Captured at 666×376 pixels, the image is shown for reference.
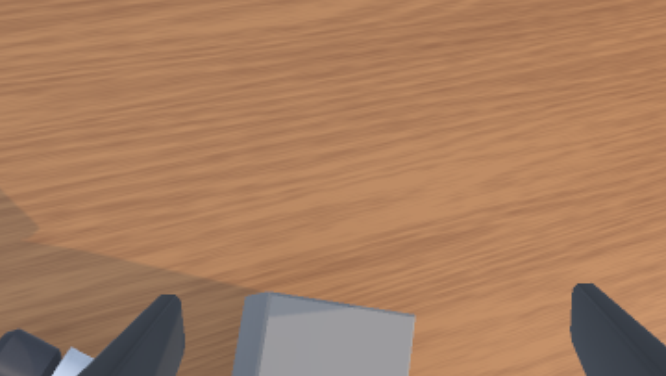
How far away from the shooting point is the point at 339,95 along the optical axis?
0.213 metres

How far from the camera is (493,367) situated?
0.211m

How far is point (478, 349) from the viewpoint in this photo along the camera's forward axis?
0.211m

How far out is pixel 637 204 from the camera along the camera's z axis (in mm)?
233

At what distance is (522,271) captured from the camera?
21.9cm

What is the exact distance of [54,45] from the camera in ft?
0.637

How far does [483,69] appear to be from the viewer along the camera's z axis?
0.227 metres
